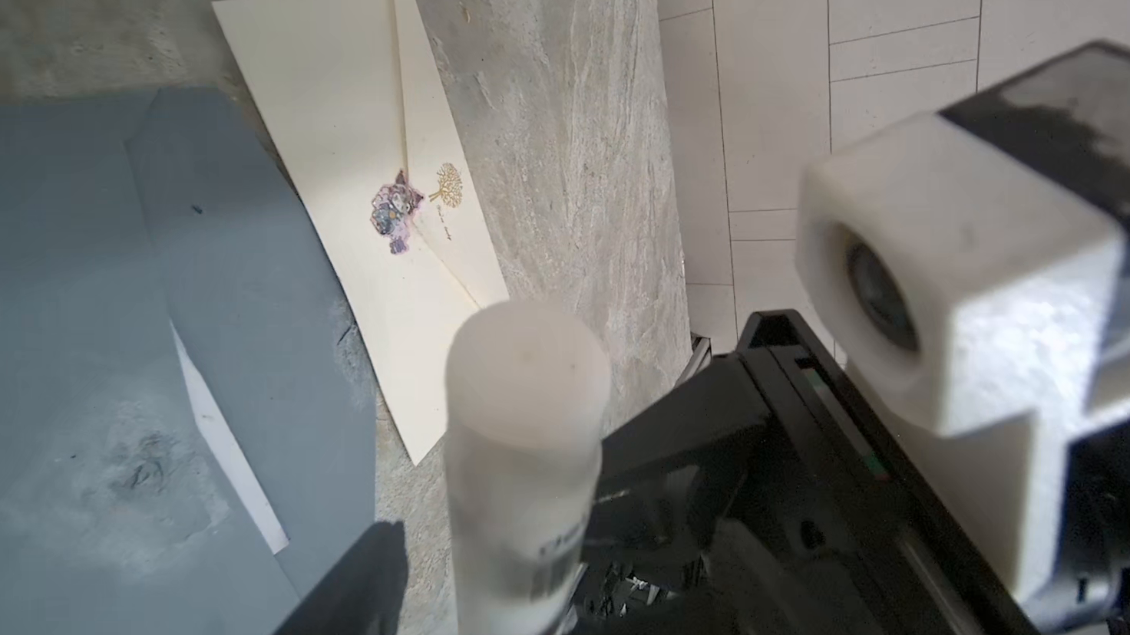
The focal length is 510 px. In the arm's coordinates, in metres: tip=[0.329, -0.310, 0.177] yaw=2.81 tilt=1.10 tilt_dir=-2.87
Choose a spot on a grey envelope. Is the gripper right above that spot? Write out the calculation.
Grey envelope: at (9, 320)
Where the gripper would land: (556, 550)
Gap right in the picture ≈ -0.037 m
Gap up in the picture ≈ 0.037 m
Picture right, in the arm's axes = (cos(yaw), sin(yaw)) = (cos(2.81), sin(2.81)) = (-0.946, 0.326)
Picture up, in the arm's axes = (-sin(yaw), cos(yaw)) = (-0.326, -0.946)
Move = gap right × picture right + gap up × picture up = -0.037 × (-0.946, 0.326) + 0.037 × (-0.326, -0.946) = (0.023, -0.047) m
New position = tip + move = (0.329, -0.310) + (0.023, -0.047) = (0.352, -0.357) m
Distance to move = √(0.023² + (-0.047)²) = 0.052 m
Lined up (within 0.02 m)? 0.052 ≥ 0.02, so no
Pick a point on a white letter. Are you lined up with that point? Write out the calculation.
White letter: at (224, 447)
Where the gripper would land: (556, 550)
Gap right in the picture ≈ 0.024 m, after correcting for the viewing angle (in raw pixels, the point is left of the landing spot)
Gap up in the picture ≈ -0.012 m, after correcting for the viewing angle (in raw pixels, the point is above the landing spot)
Picture right, in the arm's axes = (cos(yaw), sin(yaw)) = (cos(2.81), sin(2.81)) = (-0.946, 0.326)
Picture up, in the arm's axes = (-sin(yaw), cos(yaw)) = (-0.326, -0.946)
Move = gap right × picture right + gap up × picture up = 0.024 × (-0.946, 0.326) + (-0.012) × (-0.326, -0.946) = (-0.019, 0.019) m
New position = tip + move = (0.329, -0.310) + (-0.019, 0.019) = (0.310, -0.291) m
Distance to move = √((-0.019)² + 0.019²) = 0.027 m
Lined up (within 0.02 m)? 0.027 ≥ 0.02, so no
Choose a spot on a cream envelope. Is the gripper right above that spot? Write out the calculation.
Cream envelope: at (343, 144)
Where the gripper would land: (556, 550)
Gap right in the picture ≈ 0.069 m, after correcting for the viewing angle (in raw pixels, the point is left of the landing spot)
Gap up in the picture ≈ 0.108 m
Picture right, in the arm's axes = (cos(yaw), sin(yaw)) = (cos(2.81), sin(2.81)) = (-0.946, 0.326)
Picture up, in the arm's axes = (-sin(yaw), cos(yaw)) = (-0.326, -0.946)
Move = gap right × picture right + gap up × picture up = 0.069 × (-0.946, 0.326) + 0.108 × (-0.326, -0.946) = (-0.100, -0.080) m
New position = tip + move = (0.329, -0.310) + (-0.100, -0.080) = (0.229, -0.390) m
Distance to move = √((-0.100)² + (-0.080)²) = 0.128 m
Lined up (within 0.02 m)? 0.128 ≥ 0.02, so no
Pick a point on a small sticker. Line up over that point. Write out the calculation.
Small sticker: at (395, 213)
Where the gripper would land: (556, 550)
Gap right in the picture ≈ 0.101 m, after correcting for the viewing angle (in raw pixels, the point is left of the landing spot)
Gap up in the picture ≈ 0.081 m
Picture right, in the arm's axes = (cos(yaw), sin(yaw)) = (cos(2.81), sin(2.81)) = (-0.946, 0.326)
Picture up, in the arm's axes = (-sin(yaw), cos(yaw)) = (-0.326, -0.946)
Move = gap right × picture right + gap up × picture up = 0.101 × (-0.946, 0.326) + 0.081 × (-0.326, -0.946) = (-0.122, -0.044) m
New position = tip + move = (0.329, -0.310) + (-0.122, -0.044) = (0.207, -0.354) m
Distance to move = √((-0.122)² + (-0.044)²) = 0.130 m
Lined up already (within 0.02 m)? 0.130 ≥ 0.02, so no
